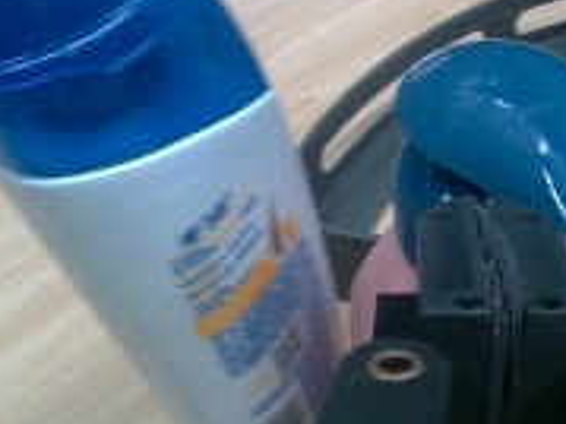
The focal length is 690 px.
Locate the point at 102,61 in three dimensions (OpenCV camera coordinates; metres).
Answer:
(-0.028, -0.024, 0.119)

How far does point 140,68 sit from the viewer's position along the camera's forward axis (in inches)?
4.81

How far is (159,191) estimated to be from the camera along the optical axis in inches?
5.12

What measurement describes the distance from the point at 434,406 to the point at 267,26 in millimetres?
373

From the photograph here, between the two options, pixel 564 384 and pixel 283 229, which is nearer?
pixel 564 384

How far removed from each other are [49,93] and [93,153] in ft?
0.039

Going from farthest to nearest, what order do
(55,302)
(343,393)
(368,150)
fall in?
1. (368,150)
2. (55,302)
3. (343,393)

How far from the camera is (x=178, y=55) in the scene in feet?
0.416

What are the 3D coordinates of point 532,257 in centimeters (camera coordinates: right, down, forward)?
(3.3, 0.6, 8.7)

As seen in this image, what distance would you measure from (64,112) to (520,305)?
3.14 inches

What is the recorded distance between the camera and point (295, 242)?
0.169m

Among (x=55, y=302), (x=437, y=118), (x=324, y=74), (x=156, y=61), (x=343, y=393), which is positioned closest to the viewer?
(x=343, y=393)

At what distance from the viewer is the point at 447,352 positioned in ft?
0.255

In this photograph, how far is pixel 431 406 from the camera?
6.5cm

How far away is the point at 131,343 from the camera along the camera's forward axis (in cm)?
16.0

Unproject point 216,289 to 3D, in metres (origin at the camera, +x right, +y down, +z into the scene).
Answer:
(-0.013, 0.016, 0.149)

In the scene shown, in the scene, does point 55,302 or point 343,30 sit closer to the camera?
point 55,302

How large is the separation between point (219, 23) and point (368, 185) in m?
0.183

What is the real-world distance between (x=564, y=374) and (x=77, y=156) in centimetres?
8.7

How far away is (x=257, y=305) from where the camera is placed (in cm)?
16.1

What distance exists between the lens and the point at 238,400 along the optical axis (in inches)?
6.88

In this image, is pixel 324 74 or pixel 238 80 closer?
pixel 238 80
